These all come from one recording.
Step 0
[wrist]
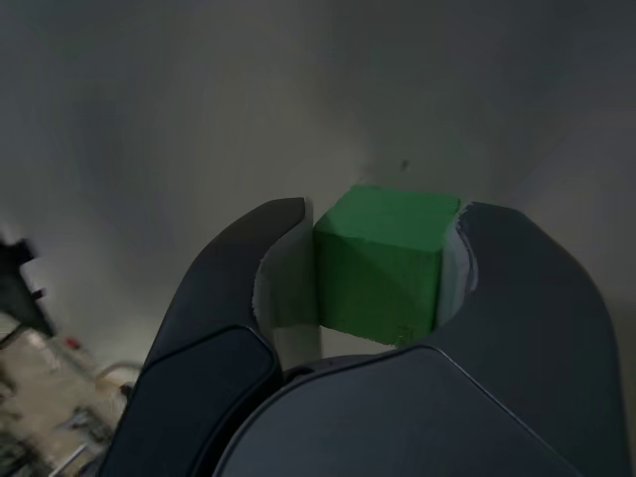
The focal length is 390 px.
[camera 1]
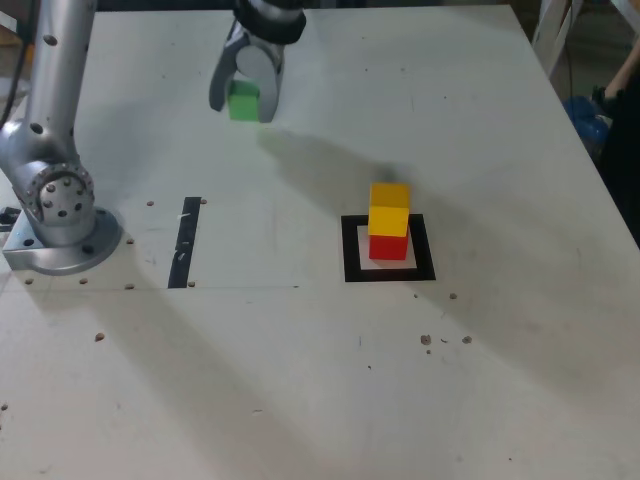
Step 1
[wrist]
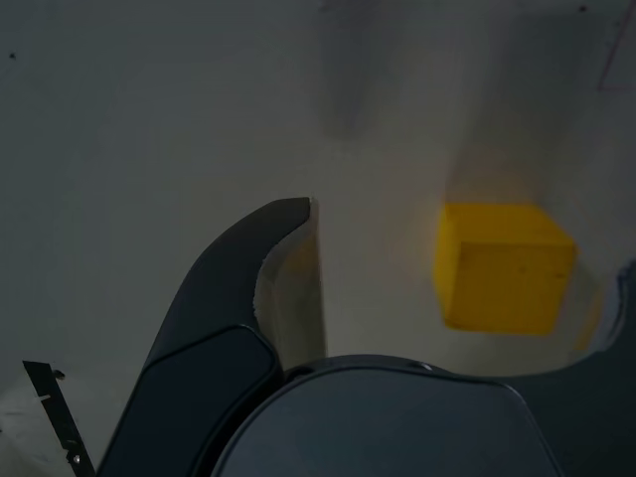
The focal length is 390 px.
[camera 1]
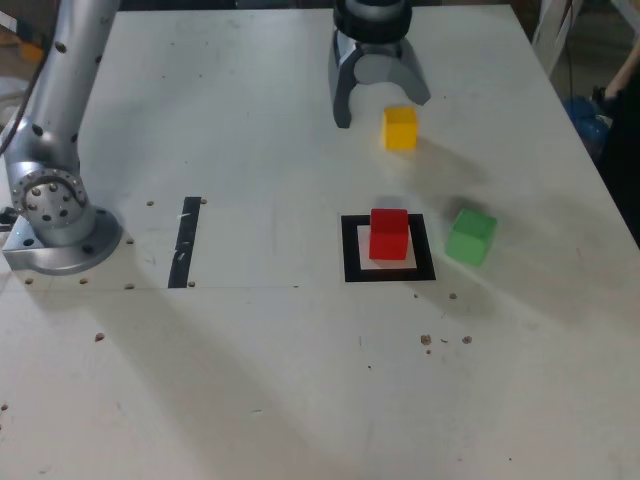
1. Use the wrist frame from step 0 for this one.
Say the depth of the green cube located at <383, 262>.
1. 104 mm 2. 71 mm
1.
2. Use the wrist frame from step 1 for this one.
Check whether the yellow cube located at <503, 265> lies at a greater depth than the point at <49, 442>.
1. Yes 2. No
2.
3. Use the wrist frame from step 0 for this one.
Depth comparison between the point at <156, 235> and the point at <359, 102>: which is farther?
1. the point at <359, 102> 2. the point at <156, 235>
2.
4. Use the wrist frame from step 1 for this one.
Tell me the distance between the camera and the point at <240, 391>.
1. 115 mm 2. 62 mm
2.
